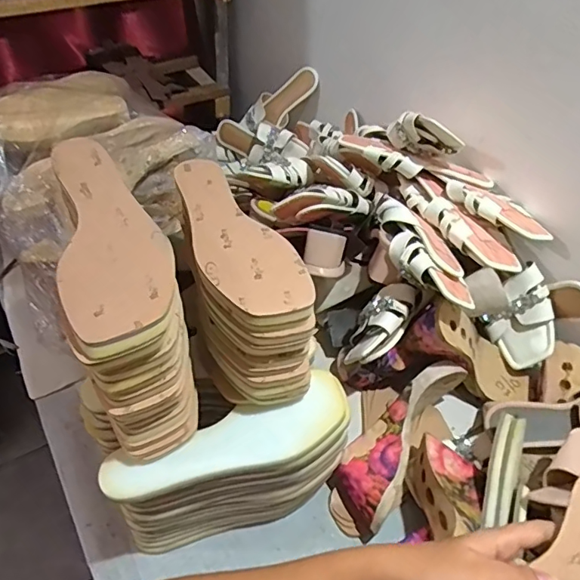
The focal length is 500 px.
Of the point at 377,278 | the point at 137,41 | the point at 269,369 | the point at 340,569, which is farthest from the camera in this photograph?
the point at 137,41

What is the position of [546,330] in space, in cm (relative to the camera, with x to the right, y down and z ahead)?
(36.0, 5.7, 70.7)

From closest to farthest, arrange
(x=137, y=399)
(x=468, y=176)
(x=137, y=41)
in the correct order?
(x=137, y=399) < (x=468, y=176) < (x=137, y=41)

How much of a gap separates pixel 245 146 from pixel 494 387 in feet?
2.46

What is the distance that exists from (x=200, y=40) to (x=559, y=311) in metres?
1.16

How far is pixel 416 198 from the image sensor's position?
2.486 ft

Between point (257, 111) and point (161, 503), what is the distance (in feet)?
2.84

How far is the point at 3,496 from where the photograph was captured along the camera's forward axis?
140.9 centimetres

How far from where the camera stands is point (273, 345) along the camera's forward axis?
436mm

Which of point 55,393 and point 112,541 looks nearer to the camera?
point 112,541

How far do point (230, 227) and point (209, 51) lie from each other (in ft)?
3.59

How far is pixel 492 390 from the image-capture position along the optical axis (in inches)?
28.15

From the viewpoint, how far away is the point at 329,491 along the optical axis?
24.73 inches

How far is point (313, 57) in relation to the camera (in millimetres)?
1066

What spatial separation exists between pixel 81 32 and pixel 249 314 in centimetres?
117.2

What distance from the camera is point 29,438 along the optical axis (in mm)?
1551

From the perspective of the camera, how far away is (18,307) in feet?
2.68

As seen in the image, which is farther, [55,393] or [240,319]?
[55,393]

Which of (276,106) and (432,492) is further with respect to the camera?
(276,106)

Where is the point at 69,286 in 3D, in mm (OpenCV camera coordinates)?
(-162, -2, 370)

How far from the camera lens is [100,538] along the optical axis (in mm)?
573

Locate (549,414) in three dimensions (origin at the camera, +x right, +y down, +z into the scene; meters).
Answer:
(0.334, 0.160, 0.648)

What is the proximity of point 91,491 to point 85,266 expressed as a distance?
360 mm
